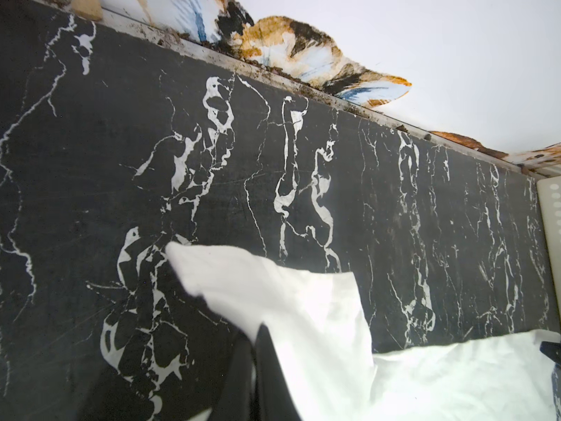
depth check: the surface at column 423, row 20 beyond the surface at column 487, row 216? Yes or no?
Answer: no
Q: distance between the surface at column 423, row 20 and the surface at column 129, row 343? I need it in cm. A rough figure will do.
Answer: 30
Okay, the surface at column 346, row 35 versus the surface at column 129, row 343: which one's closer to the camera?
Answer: surface at column 129, row 343
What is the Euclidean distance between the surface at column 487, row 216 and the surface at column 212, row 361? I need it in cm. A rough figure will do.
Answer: 42
